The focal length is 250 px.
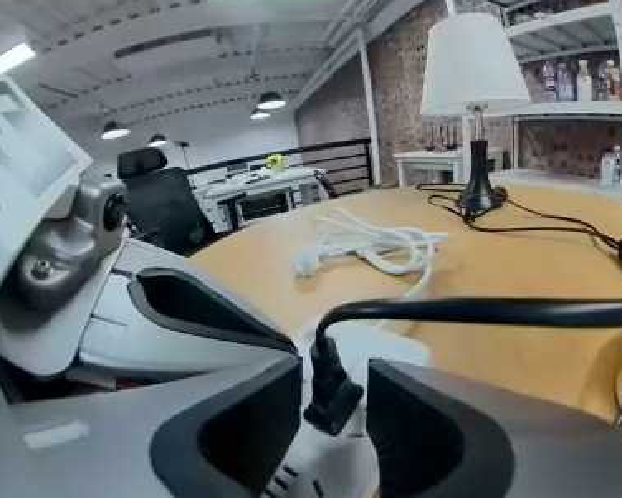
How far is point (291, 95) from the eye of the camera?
15.772ft

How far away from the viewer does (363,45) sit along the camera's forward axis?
8.275 ft

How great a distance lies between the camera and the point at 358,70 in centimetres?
296.8

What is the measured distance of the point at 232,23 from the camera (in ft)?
6.894

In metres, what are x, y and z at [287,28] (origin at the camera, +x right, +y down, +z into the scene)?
(-0.409, -2.962, 2.680)

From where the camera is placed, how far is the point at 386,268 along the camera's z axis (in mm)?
266

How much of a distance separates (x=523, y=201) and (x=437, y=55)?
34.3 centimetres

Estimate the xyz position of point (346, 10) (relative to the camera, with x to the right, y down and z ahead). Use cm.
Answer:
(31.3, -261.3, 203.7)

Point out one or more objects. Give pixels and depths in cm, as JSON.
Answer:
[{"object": "plug", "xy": [330, 392], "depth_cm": 10.7}]

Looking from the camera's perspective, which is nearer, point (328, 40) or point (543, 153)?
point (543, 153)

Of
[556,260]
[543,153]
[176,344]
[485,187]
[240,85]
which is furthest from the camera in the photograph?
[240,85]

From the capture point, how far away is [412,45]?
6.303 ft

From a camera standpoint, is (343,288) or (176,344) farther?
(343,288)

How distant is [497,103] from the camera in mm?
321

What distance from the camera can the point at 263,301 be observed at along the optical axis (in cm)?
26.6

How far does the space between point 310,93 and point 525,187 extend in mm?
5175

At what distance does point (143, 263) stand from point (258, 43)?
409.6 cm

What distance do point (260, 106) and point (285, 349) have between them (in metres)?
4.246
